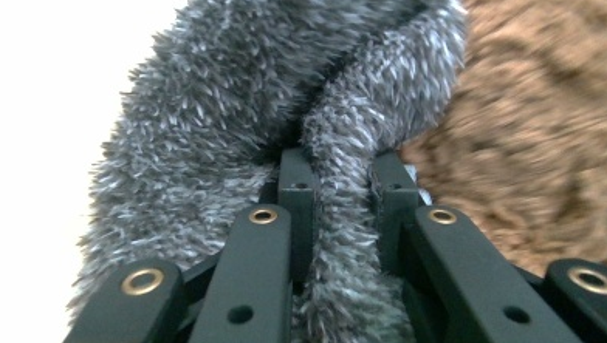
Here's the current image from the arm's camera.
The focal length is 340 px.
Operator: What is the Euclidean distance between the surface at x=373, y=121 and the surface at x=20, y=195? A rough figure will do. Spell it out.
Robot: fifteen centimetres
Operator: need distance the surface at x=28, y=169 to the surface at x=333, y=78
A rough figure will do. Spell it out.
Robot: fifteen centimetres
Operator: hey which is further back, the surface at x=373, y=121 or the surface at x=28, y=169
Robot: the surface at x=28, y=169
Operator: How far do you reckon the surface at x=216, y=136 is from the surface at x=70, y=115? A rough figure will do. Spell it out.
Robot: eleven centimetres
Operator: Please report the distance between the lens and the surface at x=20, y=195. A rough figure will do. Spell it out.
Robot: fifteen centimetres
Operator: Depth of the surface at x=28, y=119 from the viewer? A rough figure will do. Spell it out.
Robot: seventeen centimetres
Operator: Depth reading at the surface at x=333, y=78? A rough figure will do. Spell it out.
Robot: ten centimetres
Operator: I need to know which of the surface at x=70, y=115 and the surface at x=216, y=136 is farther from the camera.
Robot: the surface at x=70, y=115
